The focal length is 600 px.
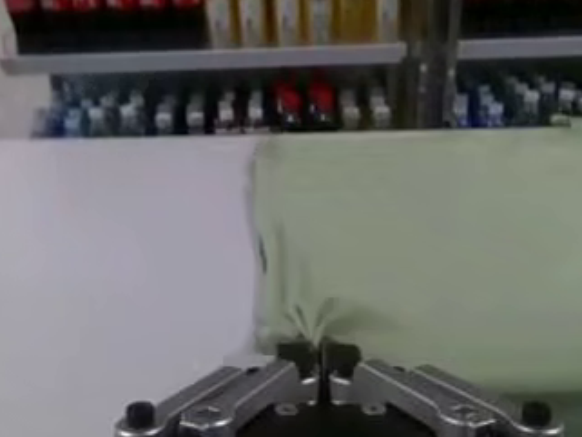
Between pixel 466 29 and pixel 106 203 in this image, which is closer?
pixel 106 203

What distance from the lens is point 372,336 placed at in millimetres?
343

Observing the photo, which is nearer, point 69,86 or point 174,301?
point 174,301

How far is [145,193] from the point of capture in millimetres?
544

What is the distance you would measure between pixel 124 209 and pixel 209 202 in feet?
0.244

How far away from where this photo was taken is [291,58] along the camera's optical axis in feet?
4.231

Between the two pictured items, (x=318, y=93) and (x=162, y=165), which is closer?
(x=162, y=165)

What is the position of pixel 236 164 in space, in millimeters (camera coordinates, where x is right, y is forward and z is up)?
(-54, 593, 54)

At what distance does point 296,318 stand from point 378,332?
4.9 centimetres

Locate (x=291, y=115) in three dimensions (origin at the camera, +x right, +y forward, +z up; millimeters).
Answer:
(0, 1365, 236)

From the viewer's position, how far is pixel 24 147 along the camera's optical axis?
0.642 m

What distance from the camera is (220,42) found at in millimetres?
1293

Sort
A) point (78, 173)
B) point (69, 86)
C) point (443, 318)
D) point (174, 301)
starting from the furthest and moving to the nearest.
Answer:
point (69, 86)
point (78, 173)
point (174, 301)
point (443, 318)

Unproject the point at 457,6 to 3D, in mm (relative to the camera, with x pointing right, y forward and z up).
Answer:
(326, 1164, 415)

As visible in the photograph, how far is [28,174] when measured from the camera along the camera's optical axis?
584 millimetres

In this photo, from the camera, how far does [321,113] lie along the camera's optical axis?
1364 mm

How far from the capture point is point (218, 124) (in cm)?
137.5

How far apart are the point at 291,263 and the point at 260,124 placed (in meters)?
0.993

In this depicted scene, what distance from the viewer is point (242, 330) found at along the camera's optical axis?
0.380 m

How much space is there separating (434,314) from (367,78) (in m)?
1.233

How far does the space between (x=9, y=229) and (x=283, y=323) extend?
0.899ft

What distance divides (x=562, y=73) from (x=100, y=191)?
1.378m

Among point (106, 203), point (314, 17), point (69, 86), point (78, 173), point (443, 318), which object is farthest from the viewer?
point (69, 86)
